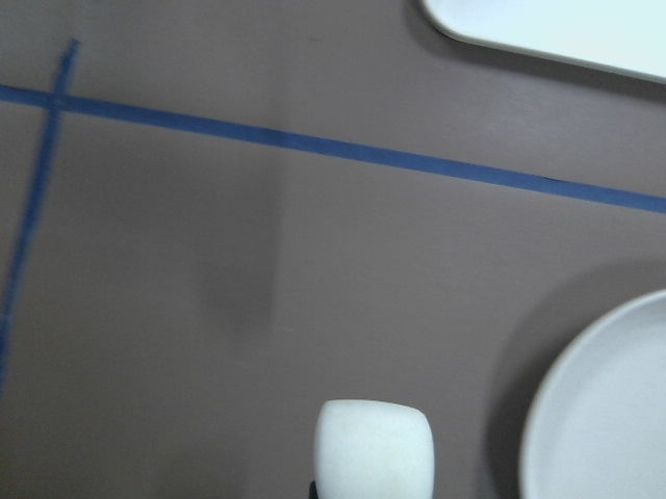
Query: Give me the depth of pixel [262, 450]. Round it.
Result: Around 0.28m
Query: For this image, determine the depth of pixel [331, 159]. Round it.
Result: Around 0.29m
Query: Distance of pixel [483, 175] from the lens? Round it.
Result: Around 0.29m
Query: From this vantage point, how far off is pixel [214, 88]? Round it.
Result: Around 0.29m
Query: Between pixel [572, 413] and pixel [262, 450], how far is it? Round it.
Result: Around 0.18m
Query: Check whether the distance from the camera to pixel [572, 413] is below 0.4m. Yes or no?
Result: Yes
